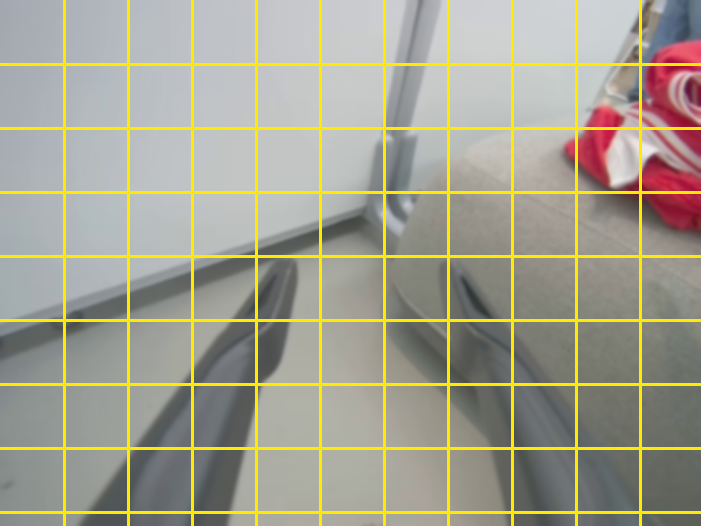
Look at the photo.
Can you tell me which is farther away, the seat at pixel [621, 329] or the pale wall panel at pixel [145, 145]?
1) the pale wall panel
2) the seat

1

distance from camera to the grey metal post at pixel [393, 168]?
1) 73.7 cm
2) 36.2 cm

1

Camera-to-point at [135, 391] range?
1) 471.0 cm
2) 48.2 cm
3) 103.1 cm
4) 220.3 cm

2

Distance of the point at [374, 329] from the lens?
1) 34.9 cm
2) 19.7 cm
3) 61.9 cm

3

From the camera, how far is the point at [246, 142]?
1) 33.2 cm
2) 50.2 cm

2

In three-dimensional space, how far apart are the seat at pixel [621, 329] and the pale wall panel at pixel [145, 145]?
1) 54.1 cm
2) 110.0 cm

1

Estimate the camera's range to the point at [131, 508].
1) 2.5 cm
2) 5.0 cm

2

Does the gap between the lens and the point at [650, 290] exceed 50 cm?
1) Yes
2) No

2

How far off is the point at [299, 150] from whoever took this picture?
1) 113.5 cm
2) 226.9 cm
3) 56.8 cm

3

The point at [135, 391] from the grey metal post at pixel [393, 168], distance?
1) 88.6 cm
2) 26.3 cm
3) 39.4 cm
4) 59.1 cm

4

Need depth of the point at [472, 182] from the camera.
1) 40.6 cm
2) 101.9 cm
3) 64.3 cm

1

